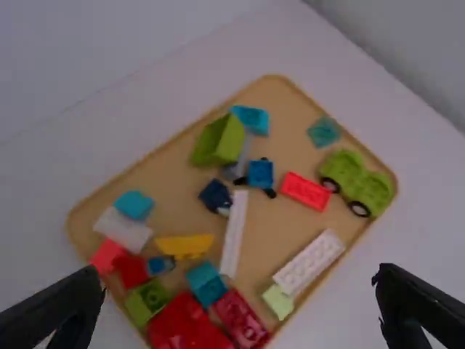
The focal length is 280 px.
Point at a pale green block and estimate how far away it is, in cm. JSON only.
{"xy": [277, 301], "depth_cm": 30.2}
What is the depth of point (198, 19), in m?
0.452
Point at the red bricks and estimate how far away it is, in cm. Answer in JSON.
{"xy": [185, 323], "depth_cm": 28.9}
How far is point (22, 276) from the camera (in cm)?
31.5
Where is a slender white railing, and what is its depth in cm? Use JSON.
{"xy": [234, 233], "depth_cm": 31.5}
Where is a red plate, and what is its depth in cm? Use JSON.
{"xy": [305, 192], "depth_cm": 37.9}
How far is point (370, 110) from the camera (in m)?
0.461
